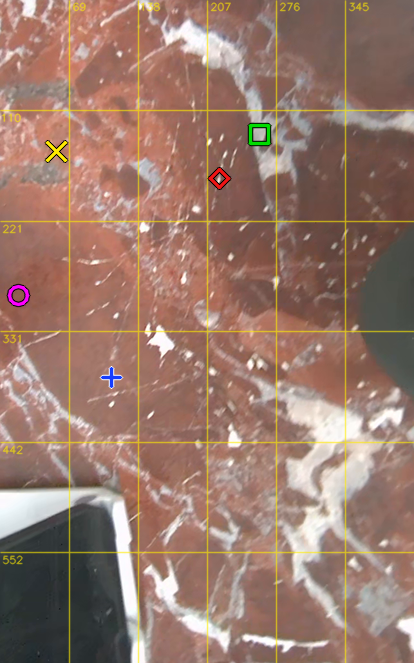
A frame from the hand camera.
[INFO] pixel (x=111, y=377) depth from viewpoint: 0.208 m.
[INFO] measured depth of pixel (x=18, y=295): 0.219 m.
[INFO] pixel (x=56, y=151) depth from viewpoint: 0.203 m.
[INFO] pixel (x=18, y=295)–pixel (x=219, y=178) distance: 0.112 m.
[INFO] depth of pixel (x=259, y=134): 0.173 m.
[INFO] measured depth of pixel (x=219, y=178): 0.181 m.
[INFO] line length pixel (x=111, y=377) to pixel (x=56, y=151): 0.113 m.
